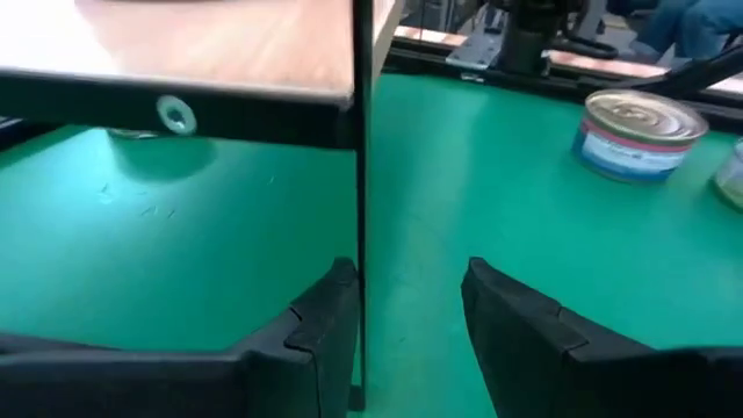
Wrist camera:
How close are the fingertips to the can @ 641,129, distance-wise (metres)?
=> approximately 0.271m
